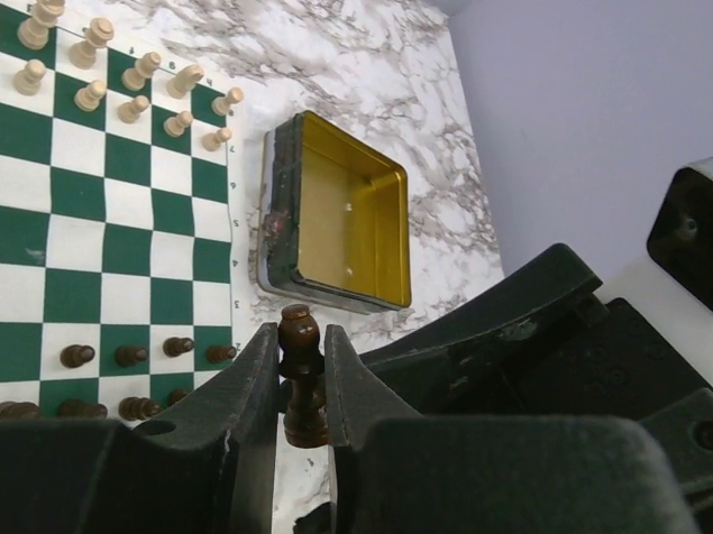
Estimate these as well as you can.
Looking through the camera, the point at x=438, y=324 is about 0.18 meters away.
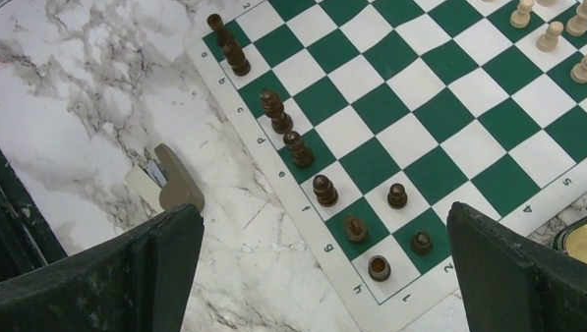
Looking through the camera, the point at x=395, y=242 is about 0.32 meters away.
